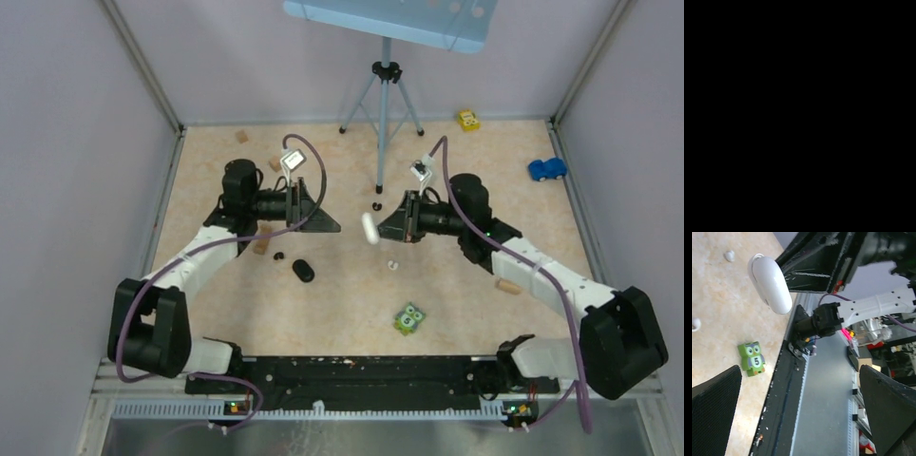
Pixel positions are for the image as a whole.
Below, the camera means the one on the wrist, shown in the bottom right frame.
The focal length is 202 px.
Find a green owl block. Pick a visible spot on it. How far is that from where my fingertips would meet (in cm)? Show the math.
Where the fingertips would meet: pixel (800, 370), depth ≈ 14.9 cm
Green owl block: pixel (751, 358), depth ≈ 42.2 cm
Ahead = object depth - fingertip depth = 42.2 - 14.9 = 27.3 cm
Right of the fingertips ≈ -10.2 cm
Down from the fingertips ≈ 1.1 cm
Straight-line distance = √(ahead² + right² + down²) = √(27.3² + (-10.2)² + 1.1²) = 29.2 cm
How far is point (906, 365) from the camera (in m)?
4.933
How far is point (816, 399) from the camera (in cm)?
64.6
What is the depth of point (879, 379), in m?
0.113
